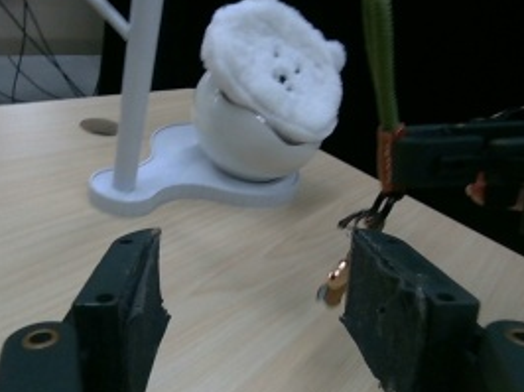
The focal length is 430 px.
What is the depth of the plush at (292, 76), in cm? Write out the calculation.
True size ≈ 14.4 cm
Edges: (211, 18), (337, 108)
Size in the image = √((337 − 211)² + (108 − 18)²) = 155 px
Depth = focal length × true size ÷ size in the image = 430 × 14.4 ÷ 155 = 39.9 cm
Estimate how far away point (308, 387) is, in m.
0.256
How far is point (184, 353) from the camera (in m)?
0.255
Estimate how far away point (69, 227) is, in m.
0.326
